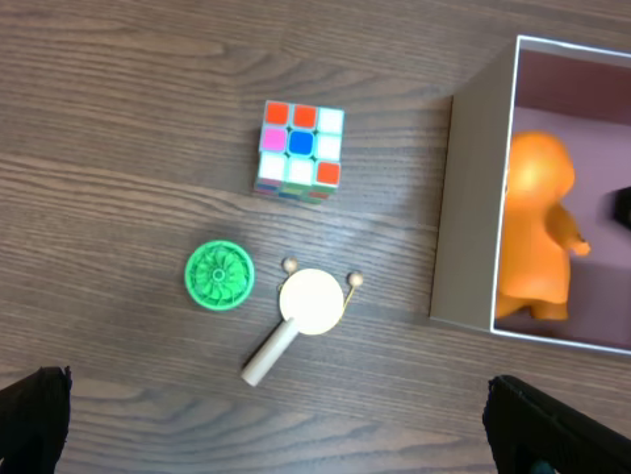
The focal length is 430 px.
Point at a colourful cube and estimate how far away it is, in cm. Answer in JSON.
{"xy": [300, 145], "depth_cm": 29.3}
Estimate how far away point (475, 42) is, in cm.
36.9
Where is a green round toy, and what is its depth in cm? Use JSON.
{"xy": [218, 267], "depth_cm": 31.6}
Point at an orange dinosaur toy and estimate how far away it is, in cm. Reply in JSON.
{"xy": [539, 236], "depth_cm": 29.1}
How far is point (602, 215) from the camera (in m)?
0.359
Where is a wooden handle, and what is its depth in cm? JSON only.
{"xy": [283, 336], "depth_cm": 32.3}
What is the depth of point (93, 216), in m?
0.337
